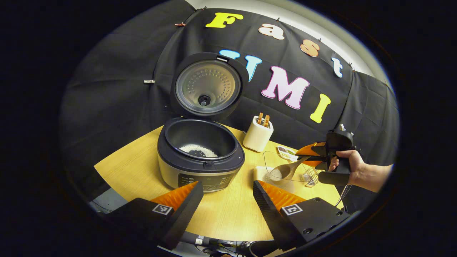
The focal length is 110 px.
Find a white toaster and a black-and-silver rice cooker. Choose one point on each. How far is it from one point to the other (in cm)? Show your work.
White toaster: at (257, 135), depth ≈ 57.9 cm
Black-and-silver rice cooker: at (200, 157), depth ≈ 22.3 cm
Gap in the image plane ≈ 21.6 cm
Depth gap = 57.9 − 22.3 = 35.6 cm
Distance = √(gap in the image plane² + depth gap²) = √(21.6² + 35.6²) = 41.6 cm
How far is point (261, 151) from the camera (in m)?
0.622
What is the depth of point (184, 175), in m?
0.198
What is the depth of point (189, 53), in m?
0.660
